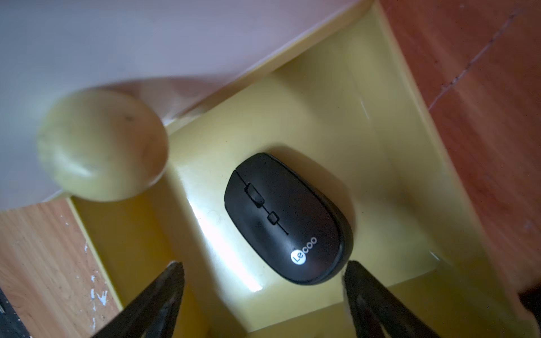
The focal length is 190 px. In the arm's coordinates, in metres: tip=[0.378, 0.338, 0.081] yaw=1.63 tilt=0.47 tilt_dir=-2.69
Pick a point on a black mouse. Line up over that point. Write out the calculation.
Black mouse: pixel (285, 219)
Where the gripper would land: (275, 247)
Gap right in the image ≈ 0.006 m
Gap up in the image ≈ 0.018 m
Image right, in the arm's axes = (cos(yaw), sin(yaw)) = (cos(1.63), sin(1.63)) = (-0.059, 0.998)
Image up, in the arm's axes = (-sin(yaw), cos(yaw)) = (-0.998, -0.059)
Move = gap right * image right + gap up * image up = 0.006 * (-0.059, 0.998) + 0.018 * (-0.998, -0.059) = (-0.018, 0.005) m
Goal = tip + move = (0.378, 0.338) + (-0.018, 0.005) = (0.360, 0.343) m
Length of the move = sqrt((-0.018)^2 + 0.005^2) = 0.019 m
Lined up before moving (within 0.02 m)? 0.019 < 0.02, so yes
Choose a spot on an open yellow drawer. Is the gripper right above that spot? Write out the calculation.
Open yellow drawer: pixel (377, 129)
Where the gripper would land: (275, 247)
Gap right in the image ≈ 0.068 m
Gap up in the image ≈ 0.075 m
Image right, in the arm's axes = (cos(yaw), sin(yaw)) = (cos(1.63), sin(1.63)) = (-0.059, 0.998)
Image up, in the arm's axes = (-sin(yaw), cos(yaw)) = (-0.998, -0.059)
Move = gap right * image right + gap up * image up = 0.068 * (-0.059, 0.998) + 0.075 * (-0.998, -0.059) = (-0.079, 0.063) m
Goal = tip + move = (0.378, 0.338) + (-0.079, 0.063) = (0.299, 0.401) m
Length of the move = sqrt((-0.079)^2 + 0.063^2) = 0.101 m
Lined up (within 0.02 m)? 0.101 >= 0.02, so no
